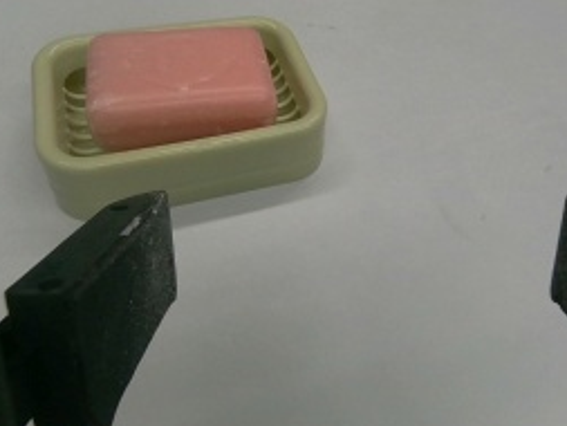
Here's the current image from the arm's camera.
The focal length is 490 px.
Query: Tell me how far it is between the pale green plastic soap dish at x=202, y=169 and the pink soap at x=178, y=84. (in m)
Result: 0.04 m
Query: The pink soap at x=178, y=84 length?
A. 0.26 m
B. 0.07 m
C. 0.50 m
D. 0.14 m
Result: B
